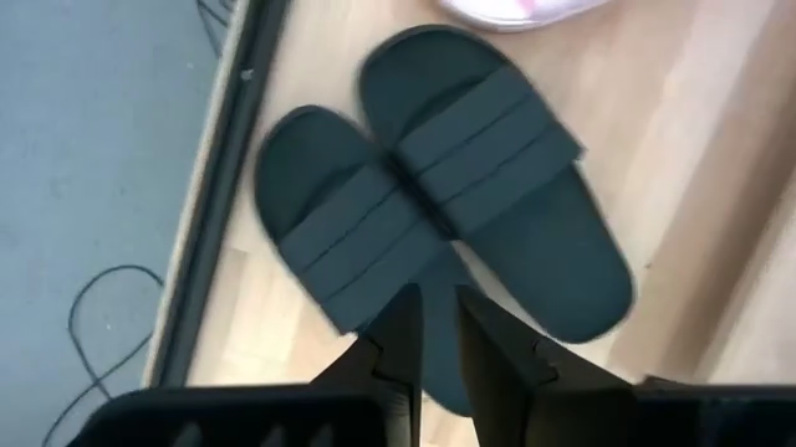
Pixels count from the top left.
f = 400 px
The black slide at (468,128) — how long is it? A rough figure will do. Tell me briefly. 23 centimetres end to end.
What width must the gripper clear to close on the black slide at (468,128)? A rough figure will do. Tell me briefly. The black slide at (468,128): about 8 centimetres.
